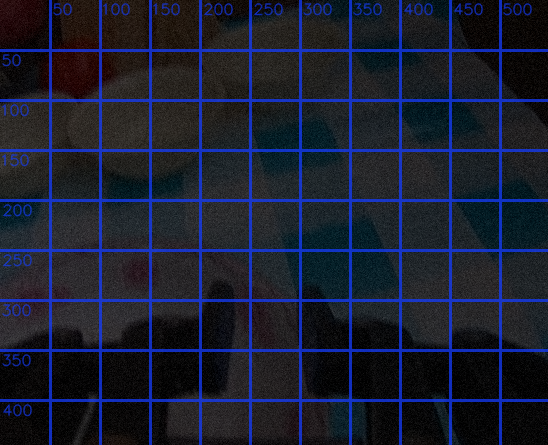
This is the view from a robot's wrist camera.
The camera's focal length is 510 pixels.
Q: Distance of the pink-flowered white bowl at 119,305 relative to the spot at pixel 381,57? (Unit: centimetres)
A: Around 34.3 cm
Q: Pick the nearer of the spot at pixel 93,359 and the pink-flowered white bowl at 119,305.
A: The spot at pixel 93,359
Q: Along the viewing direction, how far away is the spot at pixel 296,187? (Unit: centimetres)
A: Around 34.2 cm
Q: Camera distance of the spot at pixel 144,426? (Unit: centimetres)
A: Around 6.2 cm
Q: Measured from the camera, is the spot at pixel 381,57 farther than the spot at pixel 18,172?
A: Yes
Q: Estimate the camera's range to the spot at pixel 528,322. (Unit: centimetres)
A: Around 24.4 cm
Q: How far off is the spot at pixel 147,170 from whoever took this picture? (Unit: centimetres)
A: Around 33.9 cm
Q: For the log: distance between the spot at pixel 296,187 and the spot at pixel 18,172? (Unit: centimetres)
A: Around 19.5 cm
